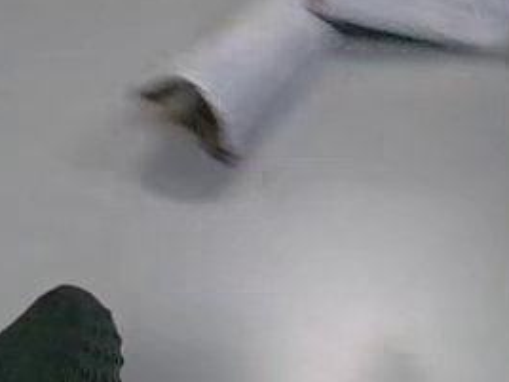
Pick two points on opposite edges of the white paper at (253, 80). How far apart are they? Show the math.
Actual size ≈ 3.5 cm
Edge pixels: (215, 33), (277, 109)
Size in the image = sqrt((277 - 215)^2 + (109 - 33)^2) = 98 px
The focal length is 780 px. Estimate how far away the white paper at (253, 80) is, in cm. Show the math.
Distance = focal length * actual size / size in the image = 780 * 3.5 / 98 = 27.9 cm
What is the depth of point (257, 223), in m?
0.24
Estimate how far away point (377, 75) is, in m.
0.28
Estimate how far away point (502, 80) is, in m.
0.28
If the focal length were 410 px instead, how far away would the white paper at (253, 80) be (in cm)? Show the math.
Distance = focal length * actual size / size in the image = 410 * 3.5 / 98 = 14.6 cm
